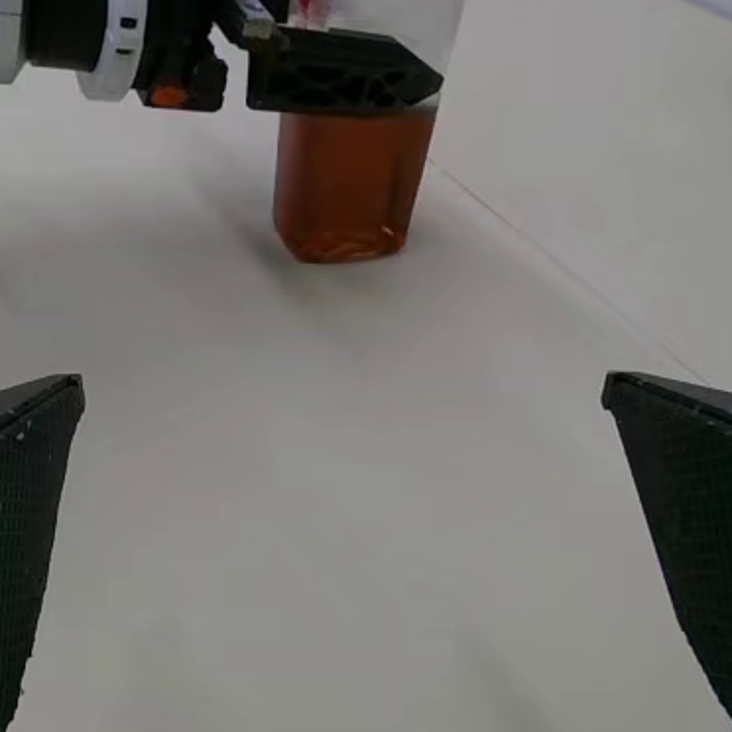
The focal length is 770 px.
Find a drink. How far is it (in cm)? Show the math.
Pixel: (355, 185)
Opposite edges: (276, 183), (420, 183)
Size in the image = 420 − 276 = 144 px
Actual size ≈ 5.8 cm
Depth = focal length × actual size / size in the image = 770 × 5.8 / 144 = 31.0 cm
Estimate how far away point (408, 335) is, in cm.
29.3
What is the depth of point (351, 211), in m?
0.309
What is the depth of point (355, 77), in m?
0.255
